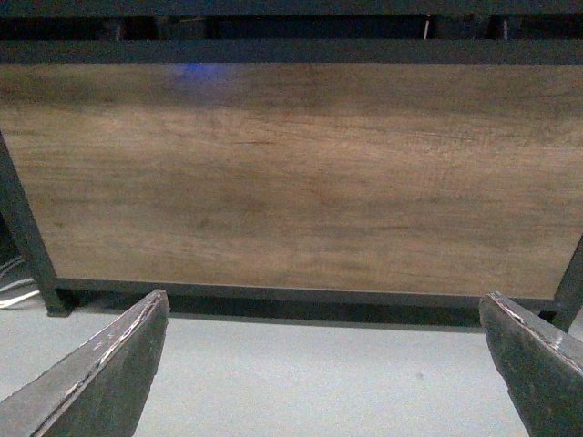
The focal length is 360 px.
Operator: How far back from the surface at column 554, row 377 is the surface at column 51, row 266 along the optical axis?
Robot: 612 mm
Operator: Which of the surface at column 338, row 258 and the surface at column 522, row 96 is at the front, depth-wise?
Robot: the surface at column 522, row 96
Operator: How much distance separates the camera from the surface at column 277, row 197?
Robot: 578 mm
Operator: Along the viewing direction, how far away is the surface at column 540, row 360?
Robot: 78 mm
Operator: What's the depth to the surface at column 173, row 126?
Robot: 527 mm
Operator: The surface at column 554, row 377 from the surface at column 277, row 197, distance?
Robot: 514 mm
